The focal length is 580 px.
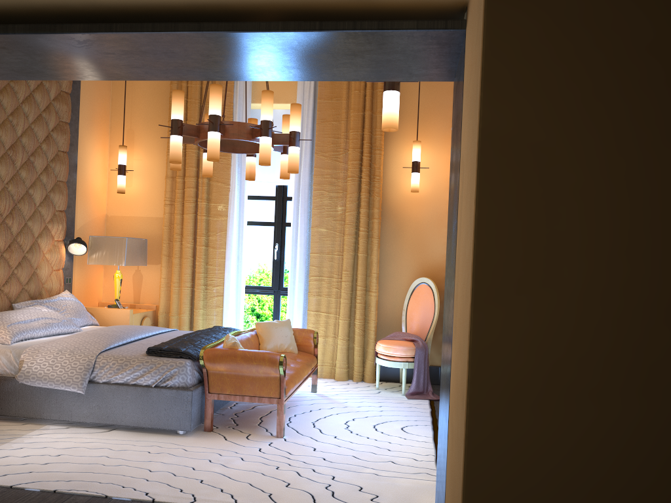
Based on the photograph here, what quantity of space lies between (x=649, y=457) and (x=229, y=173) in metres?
5.51

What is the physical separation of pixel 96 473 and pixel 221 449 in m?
0.80

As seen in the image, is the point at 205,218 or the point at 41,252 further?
the point at 205,218

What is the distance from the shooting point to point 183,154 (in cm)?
641

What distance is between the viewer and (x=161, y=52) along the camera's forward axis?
239 centimetres

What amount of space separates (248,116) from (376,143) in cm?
146

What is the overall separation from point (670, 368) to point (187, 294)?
5516 mm

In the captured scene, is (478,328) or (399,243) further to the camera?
(399,243)

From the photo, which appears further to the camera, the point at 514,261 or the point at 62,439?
the point at 62,439

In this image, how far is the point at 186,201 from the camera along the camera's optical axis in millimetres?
6371

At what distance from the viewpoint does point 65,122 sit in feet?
18.9

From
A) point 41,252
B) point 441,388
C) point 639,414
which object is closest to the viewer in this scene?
point 639,414

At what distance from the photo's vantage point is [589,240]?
4.79 feet

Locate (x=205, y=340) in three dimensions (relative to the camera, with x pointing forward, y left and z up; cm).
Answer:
(465, 104, -62)

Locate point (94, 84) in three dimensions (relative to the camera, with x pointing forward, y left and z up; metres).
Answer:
(6.36, 2.65, 1.97)

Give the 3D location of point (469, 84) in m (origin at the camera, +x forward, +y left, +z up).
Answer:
(1.81, -0.42, 0.56)

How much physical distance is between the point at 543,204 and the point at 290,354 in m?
4.01

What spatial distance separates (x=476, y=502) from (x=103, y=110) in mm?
6350

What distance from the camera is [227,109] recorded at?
6385mm

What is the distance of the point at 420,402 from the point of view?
5.35 metres

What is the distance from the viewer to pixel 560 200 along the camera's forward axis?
1468 millimetres

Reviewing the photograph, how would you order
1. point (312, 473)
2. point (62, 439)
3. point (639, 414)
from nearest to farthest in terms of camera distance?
point (639, 414) < point (312, 473) < point (62, 439)

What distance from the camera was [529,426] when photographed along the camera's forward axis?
1476 millimetres
